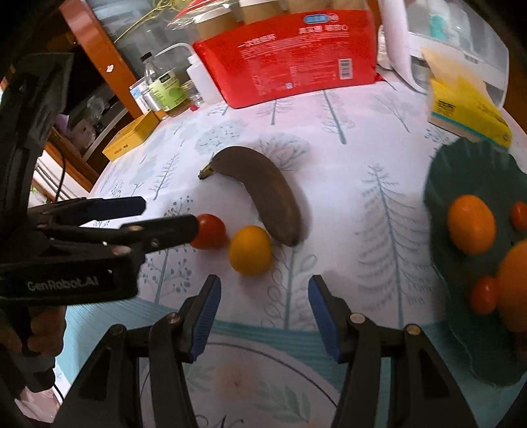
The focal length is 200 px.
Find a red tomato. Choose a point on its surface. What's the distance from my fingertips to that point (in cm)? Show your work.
Where the fingertips would meet: at (266, 282), depth ≈ 12.9 cm
Red tomato: at (210, 231), depth ≈ 15.8 cm
Forward = object depth - fingertip depth = 15.8 - 12.9 = 2.9 cm
Right of the fingertips ≈ -4.5 cm
Down from the fingertips ≈ -3.3 cm
Straight-line distance = sqrt(forward^2 + right^2 + down^2) = sqrt(2.9^2 + (-4.5)^2 + (-3.3)^2) = 6.3 cm
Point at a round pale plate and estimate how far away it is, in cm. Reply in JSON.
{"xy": [263, 388], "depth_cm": 10.5}
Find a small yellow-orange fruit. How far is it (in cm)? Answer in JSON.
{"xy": [250, 249], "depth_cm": 13.4}
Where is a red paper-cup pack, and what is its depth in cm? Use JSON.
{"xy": [290, 56], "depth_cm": 21.3}
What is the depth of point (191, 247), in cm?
18.5
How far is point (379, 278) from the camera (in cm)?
12.0
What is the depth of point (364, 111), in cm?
21.3
